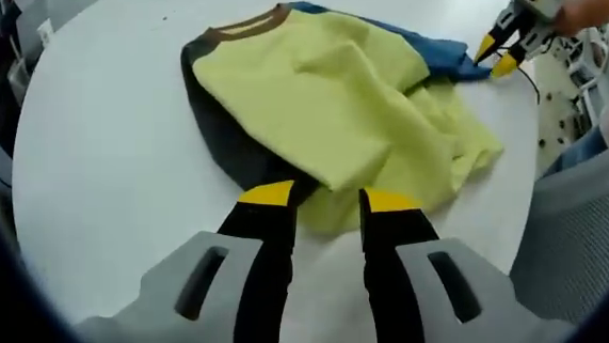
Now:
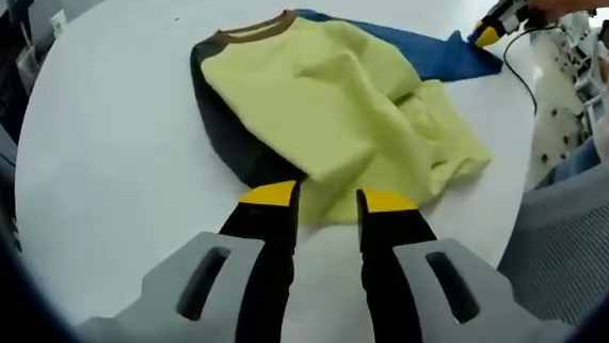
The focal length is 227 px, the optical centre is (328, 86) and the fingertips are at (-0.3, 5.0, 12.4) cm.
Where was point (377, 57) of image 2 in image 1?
[380, 46]
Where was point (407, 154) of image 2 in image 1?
[426, 149]
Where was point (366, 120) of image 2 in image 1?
[376, 115]
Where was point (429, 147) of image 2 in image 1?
[448, 141]
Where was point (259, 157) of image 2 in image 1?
[265, 163]
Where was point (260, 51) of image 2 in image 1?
[255, 48]
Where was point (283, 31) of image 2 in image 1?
[277, 25]
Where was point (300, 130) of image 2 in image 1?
[308, 132]
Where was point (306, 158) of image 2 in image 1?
[315, 162]
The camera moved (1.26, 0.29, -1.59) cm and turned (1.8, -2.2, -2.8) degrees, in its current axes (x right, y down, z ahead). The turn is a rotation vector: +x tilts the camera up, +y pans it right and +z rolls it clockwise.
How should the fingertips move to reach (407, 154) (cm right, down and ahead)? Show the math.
Same point in image 1: (426, 149)
Lens distortion: too large to triangulate
Estimated depth ~ 16.0 cm
Right of the camera ~ 6.0 cm
Down from the camera ~ 5.1 cm
From the fingertips = (right, down, depth) - fingertips = (6.0, 5.1, 16.0) - (-0.3, 5.0, 12.4) = (6.3, 0.1, 3.6) cm
Between the fingers? no
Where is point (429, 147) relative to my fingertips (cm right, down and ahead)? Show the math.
Same point in image 1: (448, 141)
Lens distortion: too large to triangulate
Estimated depth ~ 16.8 cm
Right of the camera ~ 8.2 cm
Down from the camera ~ 5.0 cm
From the fingertips = (right, down, depth) - fingertips = (8.2, 5.0, 16.8) - (-0.3, 5.0, 12.4) = (8.5, 0.0, 4.4) cm
Between the fingers? no
